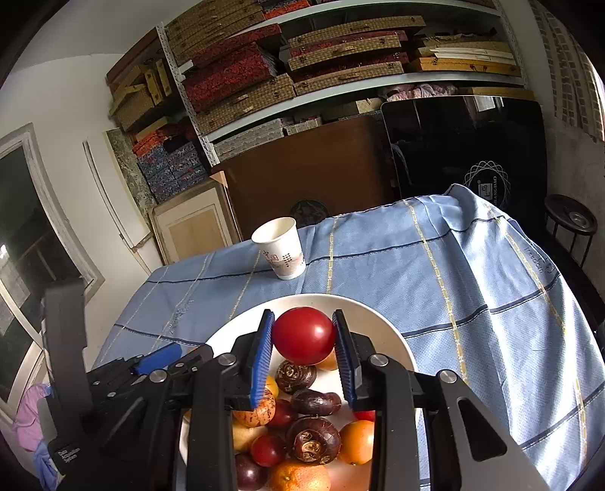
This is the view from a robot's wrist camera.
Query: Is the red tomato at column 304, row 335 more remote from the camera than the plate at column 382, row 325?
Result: nope
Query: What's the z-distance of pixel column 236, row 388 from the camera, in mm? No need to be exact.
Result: 69
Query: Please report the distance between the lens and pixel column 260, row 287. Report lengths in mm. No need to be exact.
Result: 393
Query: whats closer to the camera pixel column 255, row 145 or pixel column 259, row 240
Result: pixel column 259, row 240
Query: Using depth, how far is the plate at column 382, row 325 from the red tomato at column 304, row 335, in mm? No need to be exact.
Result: 141
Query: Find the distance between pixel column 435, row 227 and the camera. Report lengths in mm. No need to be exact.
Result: 360
